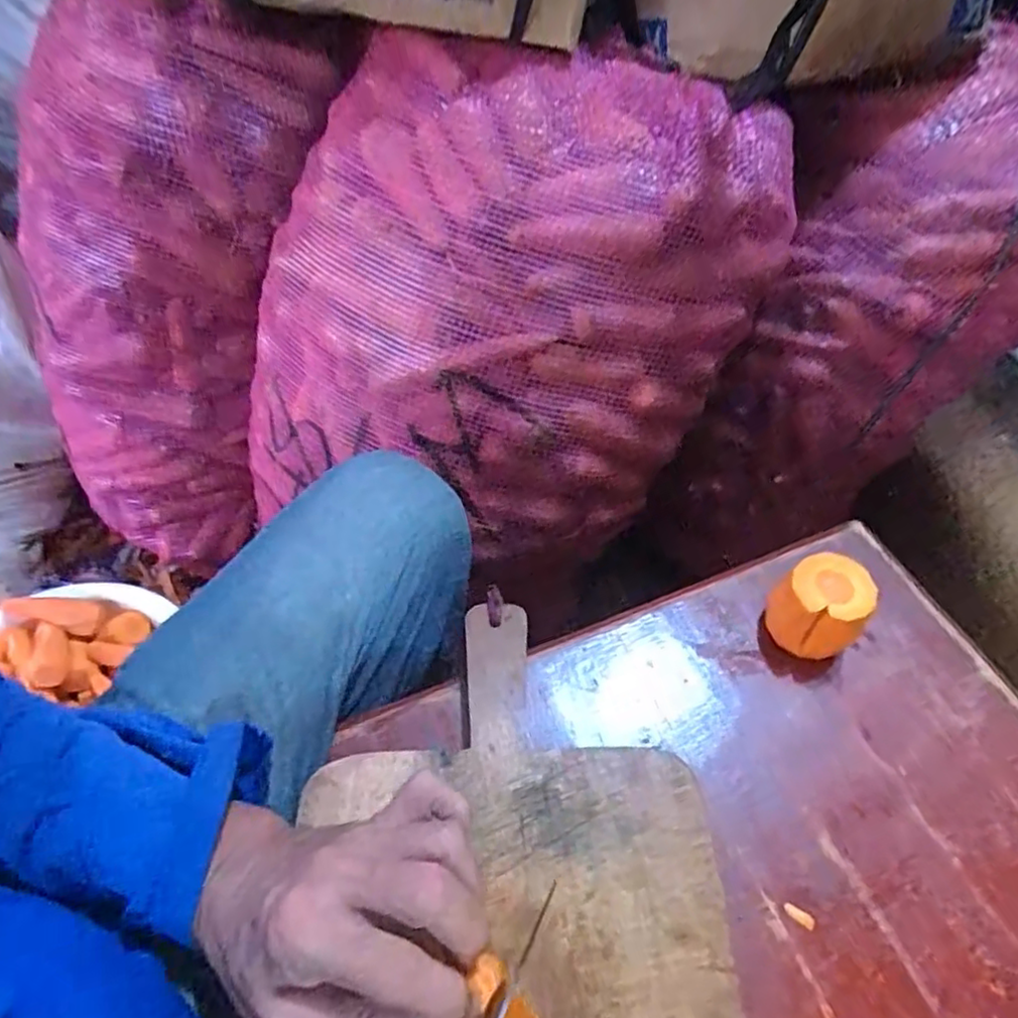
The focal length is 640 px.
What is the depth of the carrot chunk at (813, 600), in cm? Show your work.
Endpoints: (779, 648), (862, 565)
Real size: about 7.9 cm
Size in the image = sqrt((862 - 779)^2 + (648 - 565)^2) = 117 px
Depth = focal length * real size / size in the image = 640 * 7.9 / 117 = 43.2 cm
